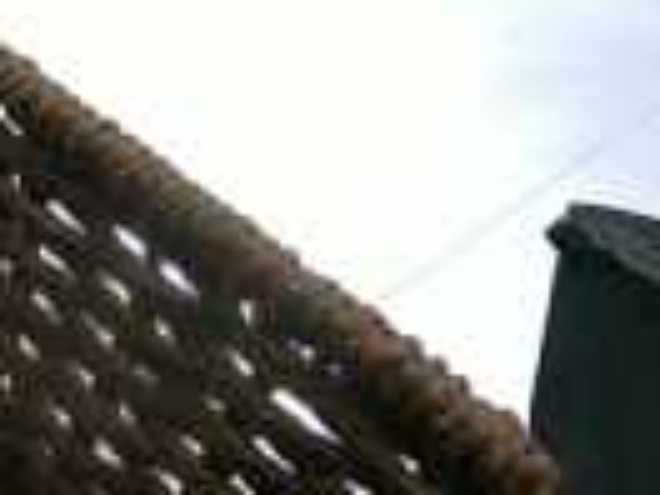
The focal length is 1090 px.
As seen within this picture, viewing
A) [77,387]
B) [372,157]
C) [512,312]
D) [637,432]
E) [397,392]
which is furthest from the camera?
[372,157]

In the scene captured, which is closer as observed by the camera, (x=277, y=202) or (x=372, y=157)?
(x=277, y=202)

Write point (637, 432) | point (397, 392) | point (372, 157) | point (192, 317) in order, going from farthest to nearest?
point (372, 157)
point (192, 317)
point (397, 392)
point (637, 432)

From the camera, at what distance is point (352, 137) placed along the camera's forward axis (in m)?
0.392

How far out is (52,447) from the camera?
8.02 inches

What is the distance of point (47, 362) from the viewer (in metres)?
0.199

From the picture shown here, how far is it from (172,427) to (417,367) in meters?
0.053

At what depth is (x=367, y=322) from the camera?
6.00 inches

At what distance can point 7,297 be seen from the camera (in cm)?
20.1

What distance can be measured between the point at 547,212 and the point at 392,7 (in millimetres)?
126

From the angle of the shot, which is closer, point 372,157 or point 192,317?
point 192,317

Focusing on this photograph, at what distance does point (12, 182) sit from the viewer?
0.627ft

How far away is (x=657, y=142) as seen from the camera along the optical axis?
43.6 centimetres

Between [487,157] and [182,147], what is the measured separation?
0.361ft

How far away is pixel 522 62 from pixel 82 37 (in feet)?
0.570

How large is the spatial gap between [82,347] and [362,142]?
8.42 inches

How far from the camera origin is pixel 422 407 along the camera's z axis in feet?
0.481

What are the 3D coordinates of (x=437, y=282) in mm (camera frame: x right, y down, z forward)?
(32, 11, 347)

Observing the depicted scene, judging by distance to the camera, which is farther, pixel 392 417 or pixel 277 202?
pixel 277 202

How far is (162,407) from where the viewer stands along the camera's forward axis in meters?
0.182

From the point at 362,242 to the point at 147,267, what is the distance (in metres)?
0.180

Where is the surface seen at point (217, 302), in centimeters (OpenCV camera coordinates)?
(-1.8, 0.8, 16.6)

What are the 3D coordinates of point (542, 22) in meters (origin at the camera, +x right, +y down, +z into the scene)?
(0.084, -0.091, 0.484)
